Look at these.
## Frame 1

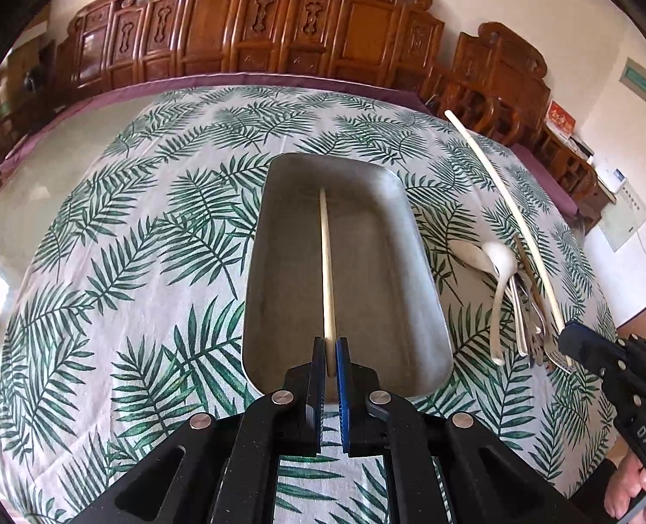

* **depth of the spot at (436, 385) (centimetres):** 13.0
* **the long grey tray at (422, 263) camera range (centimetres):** 18.4
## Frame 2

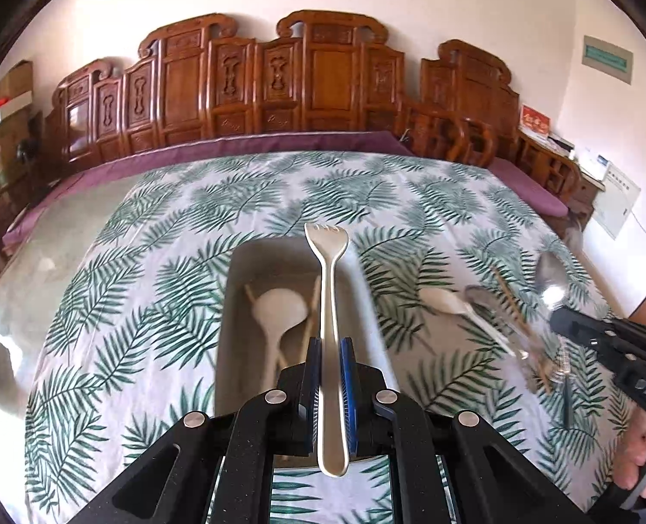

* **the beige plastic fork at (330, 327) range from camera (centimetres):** 13.2
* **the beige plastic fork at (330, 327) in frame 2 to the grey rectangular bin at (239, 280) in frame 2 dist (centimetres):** 15.0
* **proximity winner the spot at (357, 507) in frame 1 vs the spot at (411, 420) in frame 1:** spot at (411, 420) in frame 1
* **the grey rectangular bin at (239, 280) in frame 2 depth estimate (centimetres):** 25.3
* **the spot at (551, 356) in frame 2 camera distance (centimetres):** 22.2
